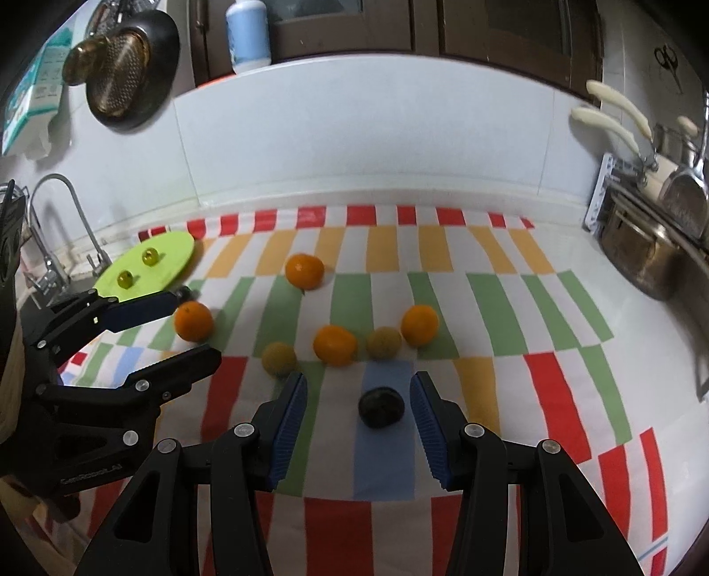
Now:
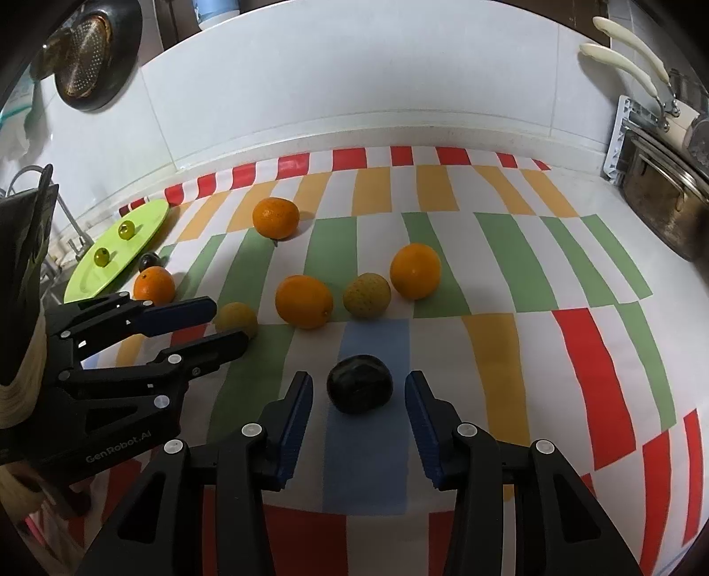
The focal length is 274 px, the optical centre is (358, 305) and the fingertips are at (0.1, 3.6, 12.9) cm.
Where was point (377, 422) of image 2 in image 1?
[392, 434]
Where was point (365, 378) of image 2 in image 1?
[387, 402]
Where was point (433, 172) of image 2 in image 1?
[433, 233]
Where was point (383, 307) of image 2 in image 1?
[395, 352]
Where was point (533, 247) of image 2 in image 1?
[511, 303]
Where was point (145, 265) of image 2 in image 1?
[181, 298]
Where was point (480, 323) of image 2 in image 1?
[466, 364]
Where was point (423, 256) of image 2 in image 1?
[426, 314]
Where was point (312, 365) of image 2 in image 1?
[342, 393]
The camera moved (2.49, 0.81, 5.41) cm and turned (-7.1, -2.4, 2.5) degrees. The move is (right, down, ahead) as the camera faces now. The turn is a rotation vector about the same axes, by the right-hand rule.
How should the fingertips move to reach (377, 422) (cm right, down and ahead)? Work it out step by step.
Same point in image 1: (392, 434)
Lens distortion: too large to triangulate
Depth by eye ≈ 12.7 cm
Right of the camera ≈ 0.9 cm
Down from the camera ≈ 5.8 cm
From the fingertips = (right, down, depth) - fingertips = (0.9, 5.8, 12.7) - (0.1, 3.6, 12.9) = (0.8, 2.2, -0.2) cm
Between the fingers? no
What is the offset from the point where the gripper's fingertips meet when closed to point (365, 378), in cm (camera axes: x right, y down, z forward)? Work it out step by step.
Same point in image 1: (387, 402)
Lens distortion: small
With the camera's turn undone = (387, 402) rotated by (7.1, 2.4, -2.5) degrees = (401, 364)
Parallax in x = 401 - 365 = 36 px
Pixels from centre = 401 - 358 = 43 px
Depth = (focal length · move right - pixels from centre · move ahead) / parallax = (274 · 2.49 - 43 · 5.41) / 36 = (682.26 - 232.63) / 36 = 449.63 / 36 = 12.5 cm
Right of the camera = (x - centre x) · depth / focal length = (365 - 358) · 12.5 / 274 = 0.3 cm
Down from the camera = (y - centre y) · depth / focal length = (378 - 305) · 12.5 / 274 = 3.3 cm
From the fingertips = (right, down, depth) - fingertips = (0.3, 3.3, 12.5) - (0.1, 3.6, 12.9) = (0.2, -0.3, -0.4) cm
Between the fingers? yes
